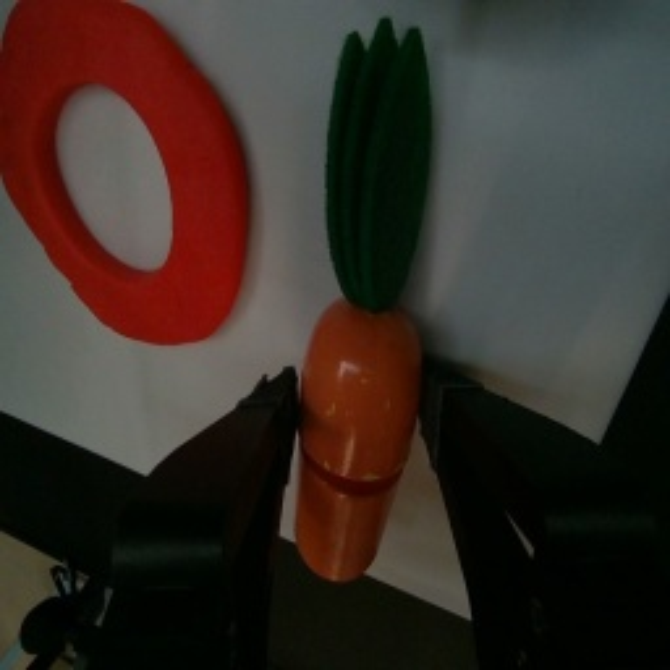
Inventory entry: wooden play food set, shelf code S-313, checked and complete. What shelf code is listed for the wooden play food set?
The shelf code is S-313.
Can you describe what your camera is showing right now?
A toy carrot with a green top sits between two dark gripper fingers, with a flat red ring beside it on a pale surface.
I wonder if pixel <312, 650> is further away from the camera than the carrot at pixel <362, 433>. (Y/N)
Y
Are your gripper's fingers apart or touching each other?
They are apart, with the toy carrot between them.
